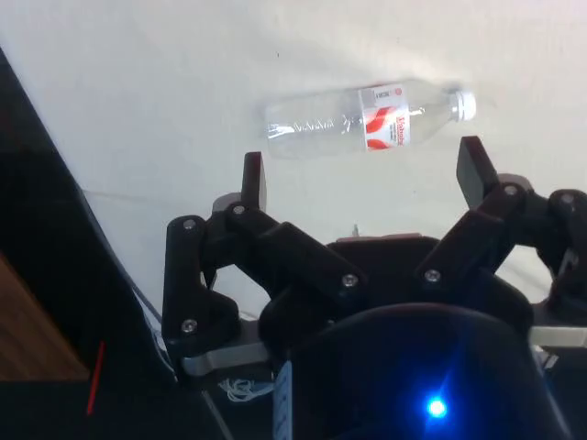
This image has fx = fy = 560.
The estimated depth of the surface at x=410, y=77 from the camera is 24.4 in.
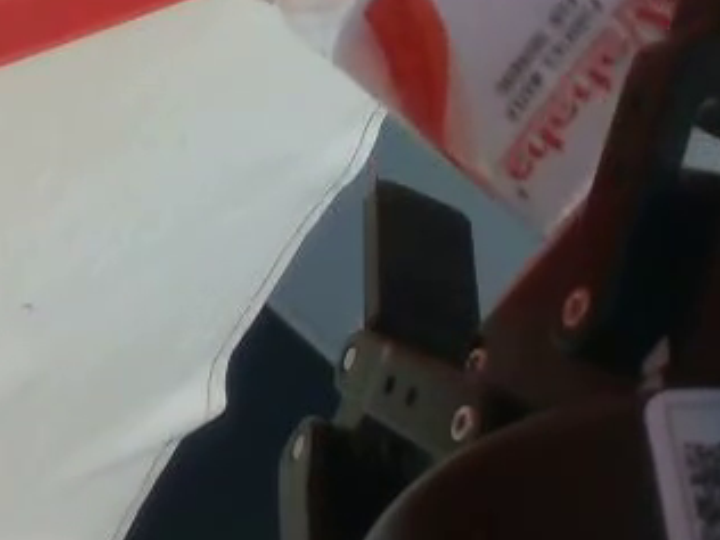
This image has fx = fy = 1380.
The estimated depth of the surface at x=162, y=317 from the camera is 27.5 in.
